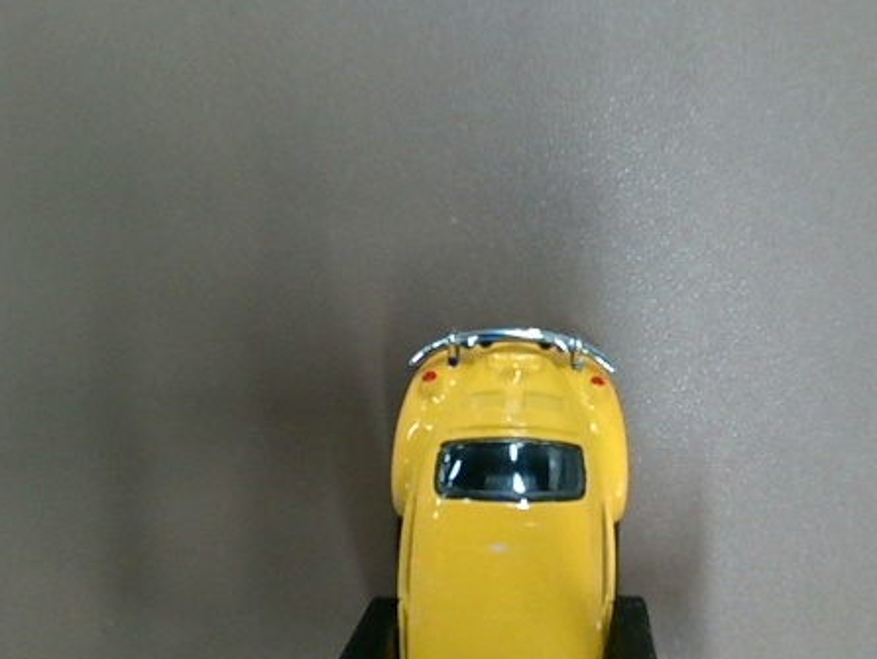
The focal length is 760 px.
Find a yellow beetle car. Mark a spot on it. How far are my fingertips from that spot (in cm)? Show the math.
Where the fingertips would meet: at (504, 639), depth ~ 16.4 cm
Yellow beetle car: at (510, 441), depth ~ 13.4 cm
Forward = object depth - fingertip depth = 13.4 - 16.4 = -3.0 cm
Right of the fingertips ~ 0.3 cm
Down from the fingertips ~ -4.6 cm
Distance = sqrt(forward**2 + right**2 + down**2) = sqrt((-3.0)**2 + 0.3**2 + (-4.6)**2) = 5.5 cm
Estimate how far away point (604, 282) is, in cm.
15.4
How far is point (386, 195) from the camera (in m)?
0.15
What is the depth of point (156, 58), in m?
0.15
